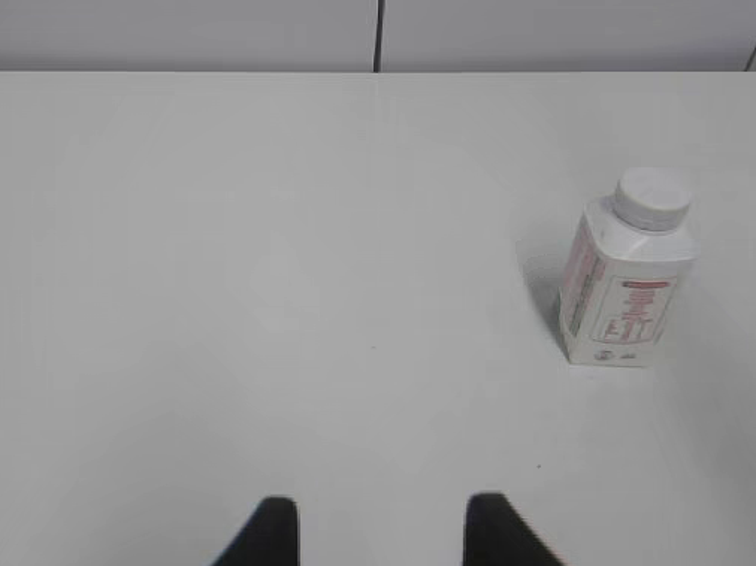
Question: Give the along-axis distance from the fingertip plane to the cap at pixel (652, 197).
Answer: 10.3 in

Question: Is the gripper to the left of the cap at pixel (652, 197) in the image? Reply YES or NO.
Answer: YES

